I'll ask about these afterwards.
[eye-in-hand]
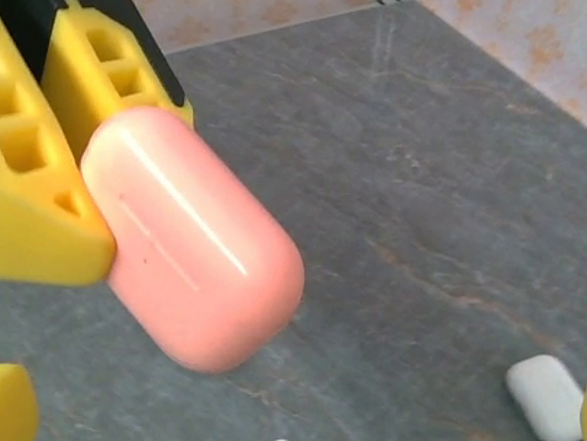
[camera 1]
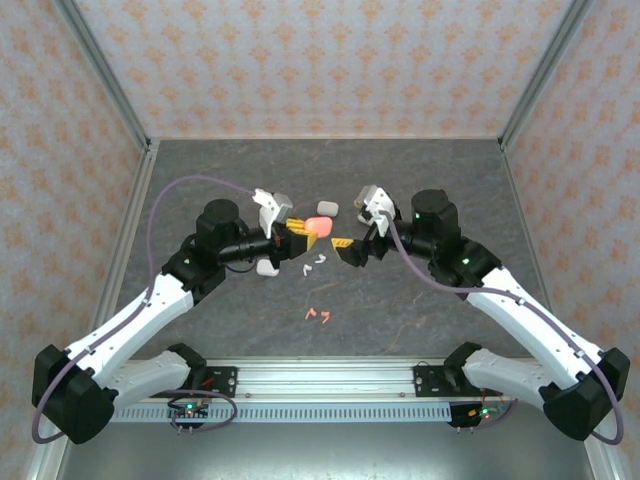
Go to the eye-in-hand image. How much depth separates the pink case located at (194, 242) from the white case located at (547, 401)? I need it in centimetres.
27.2
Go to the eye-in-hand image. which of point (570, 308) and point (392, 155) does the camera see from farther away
point (392, 155)
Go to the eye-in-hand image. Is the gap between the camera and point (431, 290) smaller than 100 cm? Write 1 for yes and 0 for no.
1
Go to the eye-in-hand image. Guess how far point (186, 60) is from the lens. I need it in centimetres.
68.6
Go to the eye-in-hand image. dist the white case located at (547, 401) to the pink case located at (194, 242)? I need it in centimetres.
35.4
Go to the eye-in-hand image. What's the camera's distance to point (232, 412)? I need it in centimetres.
39.8
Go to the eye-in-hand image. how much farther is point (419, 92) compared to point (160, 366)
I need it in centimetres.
23.8
